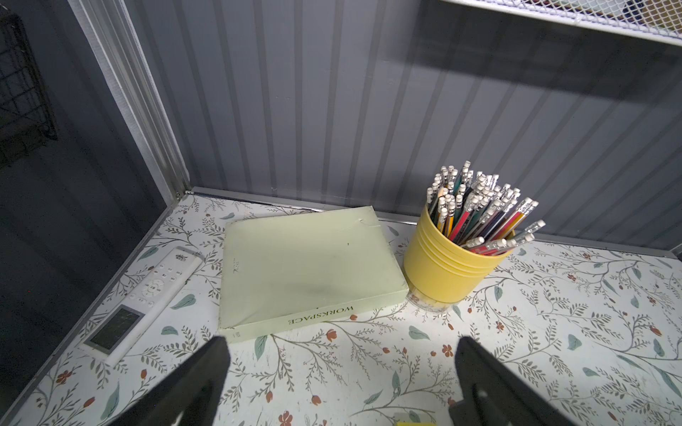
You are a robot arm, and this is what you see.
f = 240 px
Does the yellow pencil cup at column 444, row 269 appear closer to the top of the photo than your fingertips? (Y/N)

Y

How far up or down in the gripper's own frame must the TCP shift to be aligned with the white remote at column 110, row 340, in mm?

179 mm down

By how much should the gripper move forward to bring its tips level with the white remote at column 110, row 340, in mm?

134 mm

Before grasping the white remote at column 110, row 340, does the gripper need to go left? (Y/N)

Y

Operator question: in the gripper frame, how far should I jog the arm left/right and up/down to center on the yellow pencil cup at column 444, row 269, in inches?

5.3 in right and 4.5 in down

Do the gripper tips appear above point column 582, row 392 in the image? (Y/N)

Y

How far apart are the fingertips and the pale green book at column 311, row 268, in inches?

11.1 in

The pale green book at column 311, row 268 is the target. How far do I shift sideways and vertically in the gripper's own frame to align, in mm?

45 mm left and 153 mm down

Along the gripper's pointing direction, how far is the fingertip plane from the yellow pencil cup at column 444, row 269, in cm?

18.3 cm

